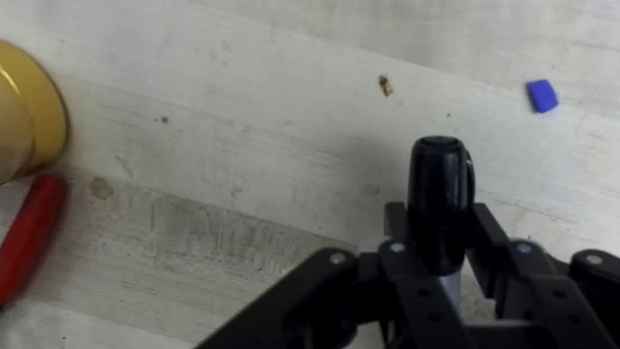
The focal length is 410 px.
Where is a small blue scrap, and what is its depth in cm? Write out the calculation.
Location: (542, 92)
Opposite edges: (536, 81), (549, 110)
Span in pixels = √((549 - 536)² + (110 - 81)²) = 32 px
Physical span ≈ 1.4 cm
Depth = focal length · physical span / span in pixels = 410 · 1.4 / 32 = 17.9 cm
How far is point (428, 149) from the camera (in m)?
0.146
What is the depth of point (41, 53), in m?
0.187
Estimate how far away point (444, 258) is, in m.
0.153
